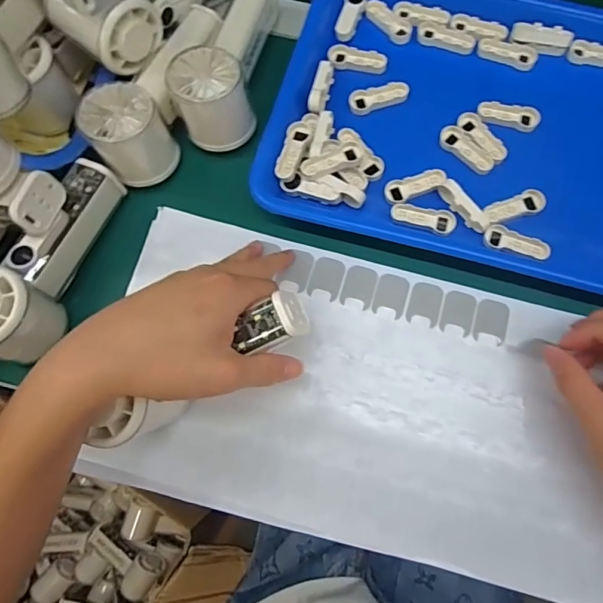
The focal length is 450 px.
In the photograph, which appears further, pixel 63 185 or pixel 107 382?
pixel 63 185

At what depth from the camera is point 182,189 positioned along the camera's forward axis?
39.5 centimetres

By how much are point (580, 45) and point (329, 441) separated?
1.308ft

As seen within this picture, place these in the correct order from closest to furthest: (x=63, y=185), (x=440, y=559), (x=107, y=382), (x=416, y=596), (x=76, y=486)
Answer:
(x=107, y=382) → (x=440, y=559) → (x=63, y=185) → (x=416, y=596) → (x=76, y=486)

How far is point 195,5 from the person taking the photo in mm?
385

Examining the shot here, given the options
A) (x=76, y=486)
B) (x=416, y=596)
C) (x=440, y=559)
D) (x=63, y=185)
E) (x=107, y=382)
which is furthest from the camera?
(x=76, y=486)

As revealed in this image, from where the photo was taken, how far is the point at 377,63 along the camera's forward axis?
15.09 inches

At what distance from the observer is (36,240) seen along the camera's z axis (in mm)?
348

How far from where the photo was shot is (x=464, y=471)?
31.1cm

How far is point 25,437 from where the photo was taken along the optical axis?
9.28 inches

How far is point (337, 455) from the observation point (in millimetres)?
327

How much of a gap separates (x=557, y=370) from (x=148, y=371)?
248 millimetres

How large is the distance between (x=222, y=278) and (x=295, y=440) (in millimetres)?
134

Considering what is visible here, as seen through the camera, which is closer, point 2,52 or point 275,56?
point 2,52

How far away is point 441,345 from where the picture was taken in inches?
13.05

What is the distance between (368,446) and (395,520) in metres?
0.055

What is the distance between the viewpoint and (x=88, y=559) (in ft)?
3.130

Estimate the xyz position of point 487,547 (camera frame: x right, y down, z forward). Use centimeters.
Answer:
(13.0, 17.0, 30.1)

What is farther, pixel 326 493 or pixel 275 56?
pixel 275 56

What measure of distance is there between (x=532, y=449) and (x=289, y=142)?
29.9cm

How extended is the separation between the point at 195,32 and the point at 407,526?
418 millimetres

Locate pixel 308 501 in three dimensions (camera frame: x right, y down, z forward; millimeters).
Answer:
(8, 141, 327)

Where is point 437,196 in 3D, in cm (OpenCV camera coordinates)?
(11.3, -8.6, 35.8)
